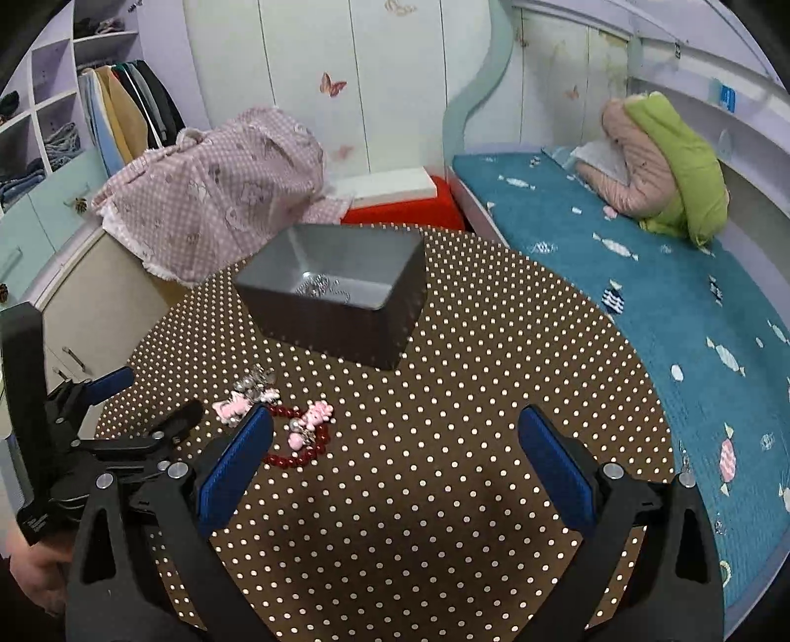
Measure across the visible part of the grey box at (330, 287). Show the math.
Real size ≈ 11.5 cm
Endpoints: (313, 350), (347, 226)
Apparent size = √((347 - 313)² + (350 - 226)²) = 129 px
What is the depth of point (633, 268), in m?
0.689
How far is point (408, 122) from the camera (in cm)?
122.5
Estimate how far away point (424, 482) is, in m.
0.173
